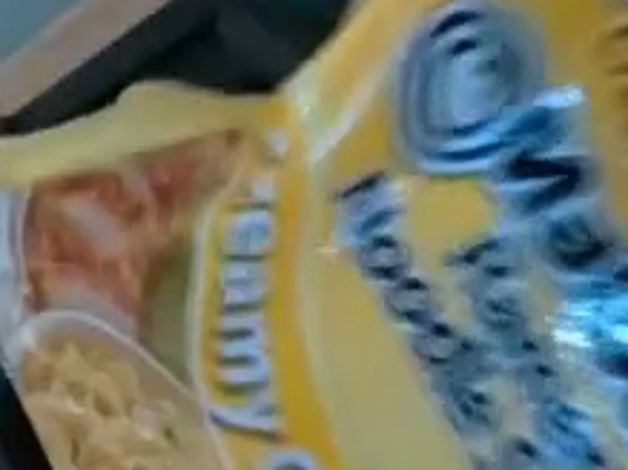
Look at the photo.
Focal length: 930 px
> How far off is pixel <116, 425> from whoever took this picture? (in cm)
~16.1 centimetres
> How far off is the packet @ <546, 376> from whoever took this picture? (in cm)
~13.7 centimetres
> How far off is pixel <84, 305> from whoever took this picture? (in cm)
~15.9 centimetres
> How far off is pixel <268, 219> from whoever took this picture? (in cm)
~14.1 centimetres
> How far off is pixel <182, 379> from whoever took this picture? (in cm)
~15.1 centimetres
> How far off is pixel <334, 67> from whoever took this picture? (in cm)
~13.7 centimetres
